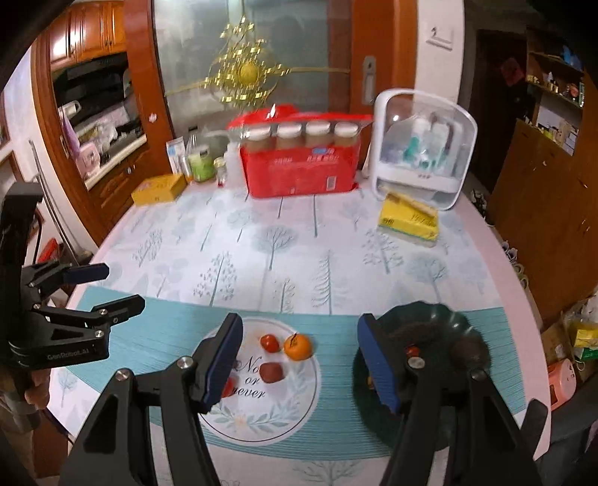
If you rescaled a life-size picture of the red box at <302, 171> to the real size of the small orange fruit at <298, 345>, would it get smaller? -> yes
To set a sponge in the same half of the image as the part of the white container at <424, 135>, should the robot put it in the left or right half? -> right
For the sentence 'the red box at <302, 171> is ___ than the small orange fruit at <298, 345>', which word would give a correct statement, bigger or smaller? -> bigger
